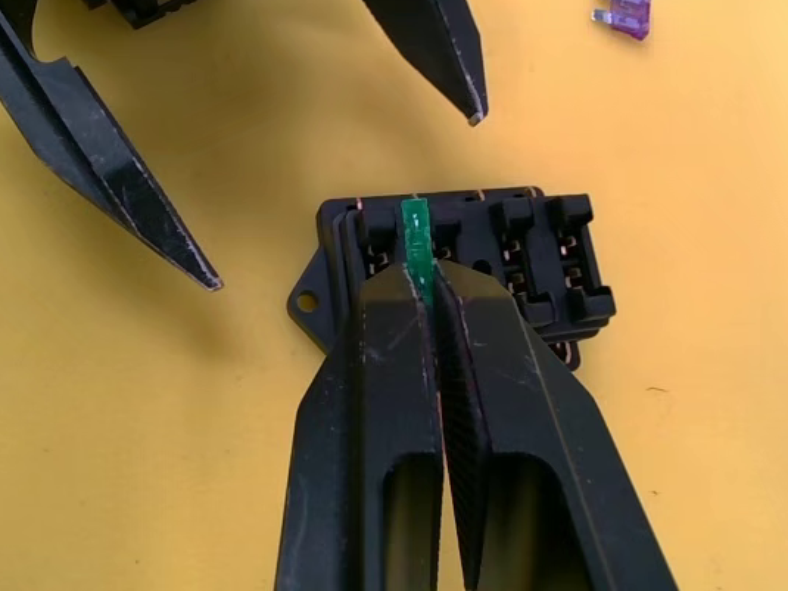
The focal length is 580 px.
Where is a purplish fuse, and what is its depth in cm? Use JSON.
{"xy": [622, 8], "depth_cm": 18.4}
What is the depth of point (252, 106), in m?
0.151
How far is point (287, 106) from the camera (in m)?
0.153
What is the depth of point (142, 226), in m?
0.112
